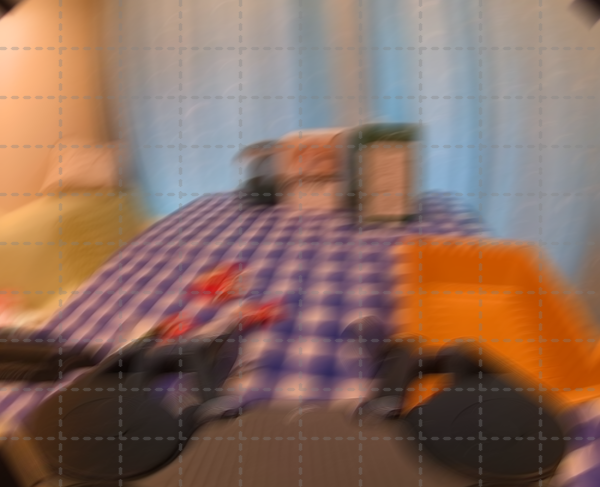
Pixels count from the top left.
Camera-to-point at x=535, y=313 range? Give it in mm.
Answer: 254 millimetres
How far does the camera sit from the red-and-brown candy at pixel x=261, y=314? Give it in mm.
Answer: 330 millimetres
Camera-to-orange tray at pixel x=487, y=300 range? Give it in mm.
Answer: 324 millimetres
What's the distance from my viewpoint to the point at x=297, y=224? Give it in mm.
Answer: 601 millimetres
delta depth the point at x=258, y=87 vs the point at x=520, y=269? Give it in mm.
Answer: 534 millimetres
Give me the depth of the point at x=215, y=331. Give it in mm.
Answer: 305 millimetres
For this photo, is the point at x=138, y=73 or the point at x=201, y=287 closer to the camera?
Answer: The point at x=201, y=287
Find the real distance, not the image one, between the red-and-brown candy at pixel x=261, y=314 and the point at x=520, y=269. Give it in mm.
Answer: 365 millimetres
